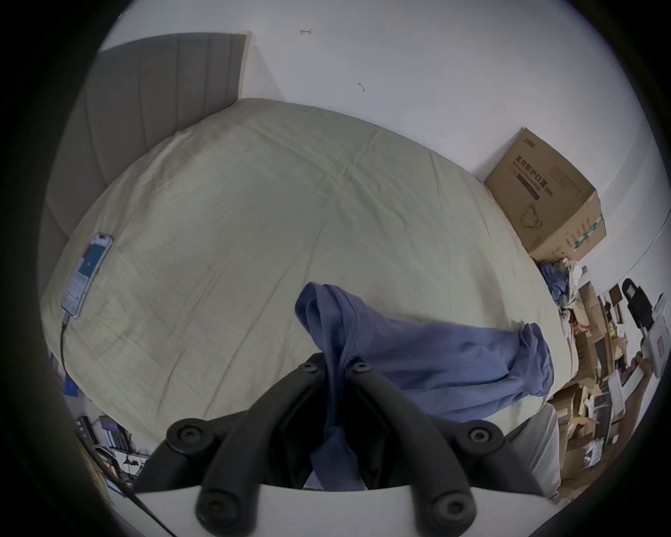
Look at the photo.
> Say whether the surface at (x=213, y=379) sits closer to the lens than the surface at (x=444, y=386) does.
yes
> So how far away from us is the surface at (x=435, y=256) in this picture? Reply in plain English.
The camera is 0.361 meters from the surface at (x=435, y=256).
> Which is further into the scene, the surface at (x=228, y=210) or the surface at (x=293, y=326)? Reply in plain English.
It's the surface at (x=228, y=210).
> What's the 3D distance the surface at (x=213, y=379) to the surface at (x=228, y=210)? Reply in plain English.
Around 0.247 meters, point to point.
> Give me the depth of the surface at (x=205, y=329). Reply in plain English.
Roughly 0.186 meters from the viewpoint.
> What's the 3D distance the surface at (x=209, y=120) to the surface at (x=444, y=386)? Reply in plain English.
I'd say 0.941 meters.
